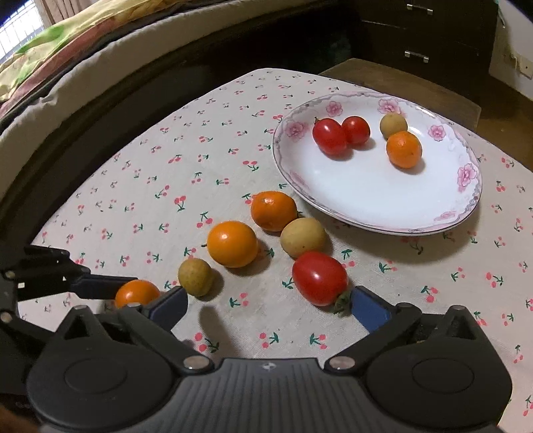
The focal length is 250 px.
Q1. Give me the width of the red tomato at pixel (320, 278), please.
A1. Approx. 3.4 cm.

